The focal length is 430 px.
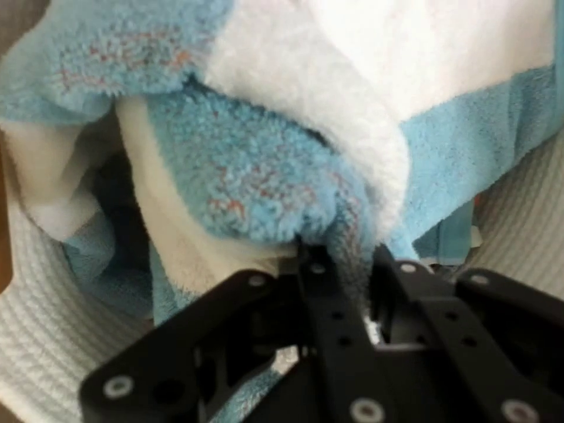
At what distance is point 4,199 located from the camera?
179 millimetres

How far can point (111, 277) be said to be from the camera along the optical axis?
0.232 m

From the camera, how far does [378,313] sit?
0.476ft

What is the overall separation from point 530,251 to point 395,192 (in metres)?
0.240

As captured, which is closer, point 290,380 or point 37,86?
point 290,380

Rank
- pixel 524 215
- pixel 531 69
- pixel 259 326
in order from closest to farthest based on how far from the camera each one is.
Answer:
pixel 259 326 < pixel 531 69 < pixel 524 215

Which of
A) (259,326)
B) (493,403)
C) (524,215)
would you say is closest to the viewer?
(493,403)

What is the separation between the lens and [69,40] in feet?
0.401

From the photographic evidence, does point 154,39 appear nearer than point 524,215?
Yes

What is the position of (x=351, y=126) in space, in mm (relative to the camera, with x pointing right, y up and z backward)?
(20, 25, -128)

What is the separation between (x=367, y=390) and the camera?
74 millimetres

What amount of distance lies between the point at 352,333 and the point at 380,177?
0.058m

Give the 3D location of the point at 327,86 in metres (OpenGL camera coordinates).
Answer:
(0.013, 0.036, -0.125)

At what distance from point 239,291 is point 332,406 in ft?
0.163

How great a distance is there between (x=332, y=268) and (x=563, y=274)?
0.238 m

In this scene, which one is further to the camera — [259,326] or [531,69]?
[531,69]

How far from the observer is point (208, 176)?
128 mm

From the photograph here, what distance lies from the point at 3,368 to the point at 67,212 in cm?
7.4

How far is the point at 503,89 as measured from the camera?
28.4cm

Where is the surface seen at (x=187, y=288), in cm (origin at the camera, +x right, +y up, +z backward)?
(-3.5, -2.9, -15.7)

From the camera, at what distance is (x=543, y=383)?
0.112 meters

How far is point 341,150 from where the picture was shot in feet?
0.430

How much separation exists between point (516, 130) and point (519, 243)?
91 millimetres
